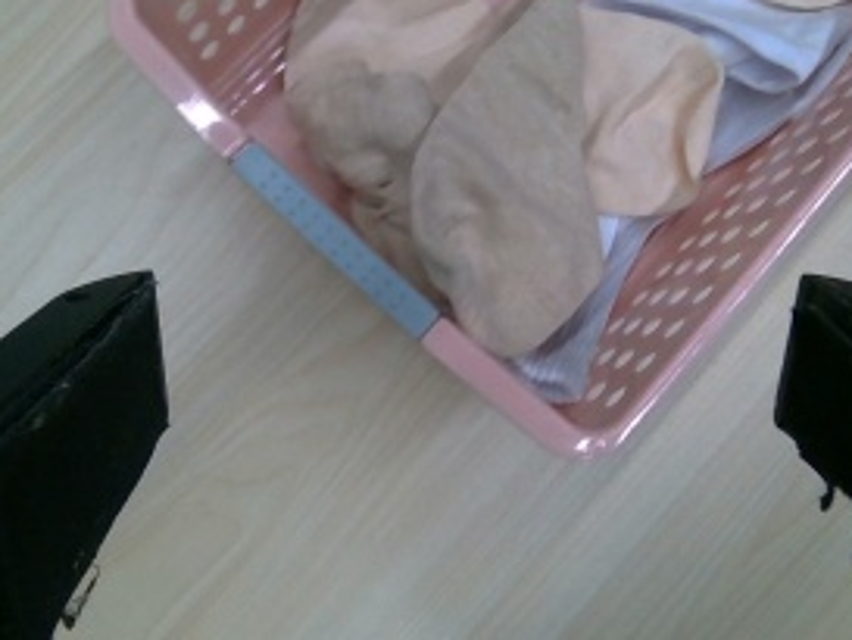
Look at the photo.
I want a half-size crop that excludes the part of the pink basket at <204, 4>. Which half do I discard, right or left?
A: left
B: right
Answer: A
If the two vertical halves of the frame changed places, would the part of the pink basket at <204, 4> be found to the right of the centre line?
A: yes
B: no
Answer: A
